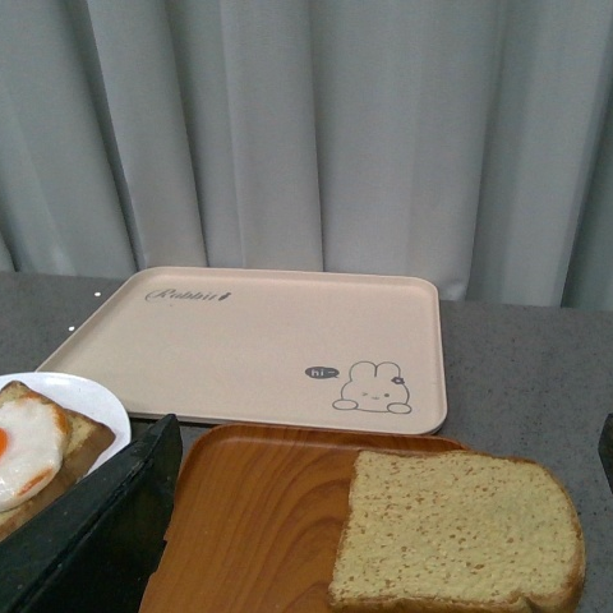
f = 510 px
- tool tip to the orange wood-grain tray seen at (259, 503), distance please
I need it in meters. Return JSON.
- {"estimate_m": 0.292}
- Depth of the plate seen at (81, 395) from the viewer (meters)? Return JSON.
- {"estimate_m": 0.415}
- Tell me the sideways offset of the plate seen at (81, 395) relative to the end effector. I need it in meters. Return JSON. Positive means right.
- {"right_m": -0.221}
